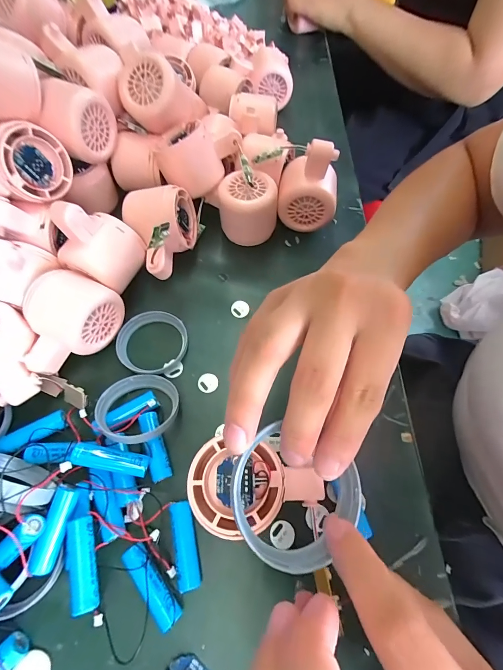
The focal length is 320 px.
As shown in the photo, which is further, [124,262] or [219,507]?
[124,262]

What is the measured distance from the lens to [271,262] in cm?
32.6

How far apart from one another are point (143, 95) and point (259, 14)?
20.29 inches

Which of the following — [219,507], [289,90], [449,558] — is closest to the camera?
[219,507]

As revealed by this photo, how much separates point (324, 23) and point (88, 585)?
2.568 ft

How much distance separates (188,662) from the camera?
0.603ft

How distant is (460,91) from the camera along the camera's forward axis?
0.49 meters

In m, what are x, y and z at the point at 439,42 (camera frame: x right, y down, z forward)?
(0.276, -0.431, 0.465)

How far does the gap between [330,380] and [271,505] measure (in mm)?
98

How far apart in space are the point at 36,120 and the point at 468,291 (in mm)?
1270

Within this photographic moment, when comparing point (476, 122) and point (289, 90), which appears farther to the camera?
point (476, 122)

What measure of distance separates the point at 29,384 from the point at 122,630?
172 millimetres

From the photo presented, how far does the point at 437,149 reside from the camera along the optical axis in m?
0.58

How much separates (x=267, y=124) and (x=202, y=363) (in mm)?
286

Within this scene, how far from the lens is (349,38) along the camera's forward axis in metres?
0.53

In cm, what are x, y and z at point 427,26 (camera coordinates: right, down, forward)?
(25.9, -45.4, 46.4)

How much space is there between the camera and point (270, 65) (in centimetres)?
40.0

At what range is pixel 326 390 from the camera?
0.12 m

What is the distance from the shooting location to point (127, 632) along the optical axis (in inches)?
7.45

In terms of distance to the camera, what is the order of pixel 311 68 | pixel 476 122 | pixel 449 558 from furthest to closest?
pixel 476 122 > pixel 311 68 > pixel 449 558

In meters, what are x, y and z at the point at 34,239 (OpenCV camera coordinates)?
(-0.183, -0.081, 0.266)

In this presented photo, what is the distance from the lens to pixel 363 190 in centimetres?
64.4
